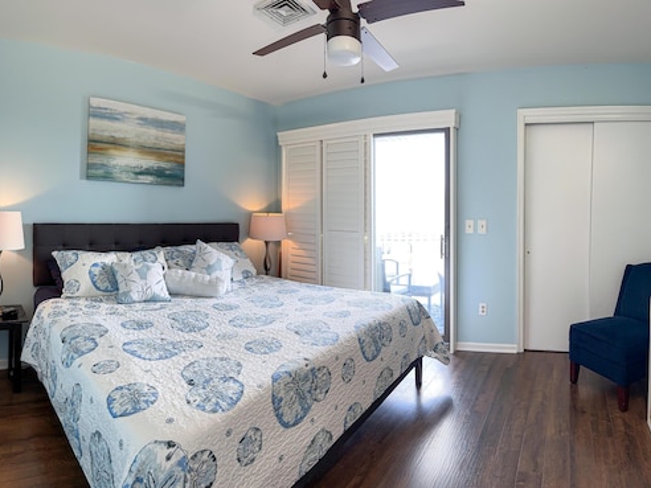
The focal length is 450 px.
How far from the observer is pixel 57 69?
3240 millimetres

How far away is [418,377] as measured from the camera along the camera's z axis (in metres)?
3.19

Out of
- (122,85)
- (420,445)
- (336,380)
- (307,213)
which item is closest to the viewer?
(336,380)

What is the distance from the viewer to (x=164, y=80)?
3855 mm

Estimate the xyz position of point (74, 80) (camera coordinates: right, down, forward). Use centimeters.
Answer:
(-195, -127, 332)

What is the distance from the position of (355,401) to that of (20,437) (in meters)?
1.80

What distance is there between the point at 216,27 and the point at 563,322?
369cm

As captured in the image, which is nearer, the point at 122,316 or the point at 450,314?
the point at 122,316

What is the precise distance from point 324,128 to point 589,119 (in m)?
2.27

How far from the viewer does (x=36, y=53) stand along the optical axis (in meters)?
3.14

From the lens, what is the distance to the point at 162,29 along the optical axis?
2987 mm

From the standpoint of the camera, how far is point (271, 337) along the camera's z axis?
211 cm

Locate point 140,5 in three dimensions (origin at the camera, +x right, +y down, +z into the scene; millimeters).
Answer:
(-1125, -1449, 2635)

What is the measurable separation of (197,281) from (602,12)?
3.08 m

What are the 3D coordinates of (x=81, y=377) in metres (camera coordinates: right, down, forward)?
(-0.96, 0.53, 1.69)

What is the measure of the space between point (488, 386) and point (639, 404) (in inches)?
35.2

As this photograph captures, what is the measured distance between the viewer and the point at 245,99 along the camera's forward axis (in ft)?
15.3

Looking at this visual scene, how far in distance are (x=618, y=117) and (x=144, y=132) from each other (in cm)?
389

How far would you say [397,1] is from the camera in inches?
82.3

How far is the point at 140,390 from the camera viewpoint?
1.48 metres

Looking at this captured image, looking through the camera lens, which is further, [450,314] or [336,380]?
[450,314]

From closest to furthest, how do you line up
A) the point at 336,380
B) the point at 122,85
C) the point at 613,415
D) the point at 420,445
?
1. the point at 336,380
2. the point at 420,445
3. the point at 613,415
4. the point at 122,85

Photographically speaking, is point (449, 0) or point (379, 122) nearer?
point (449, 0)
